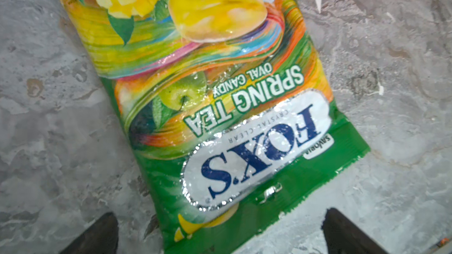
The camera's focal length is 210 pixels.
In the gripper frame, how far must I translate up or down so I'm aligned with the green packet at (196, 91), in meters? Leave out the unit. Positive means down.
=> -0.046
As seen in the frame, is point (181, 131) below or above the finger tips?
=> above
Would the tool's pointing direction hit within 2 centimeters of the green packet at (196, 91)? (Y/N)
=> N
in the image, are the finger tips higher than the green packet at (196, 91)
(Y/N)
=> N
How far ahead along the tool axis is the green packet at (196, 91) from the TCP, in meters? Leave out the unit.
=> 0.033
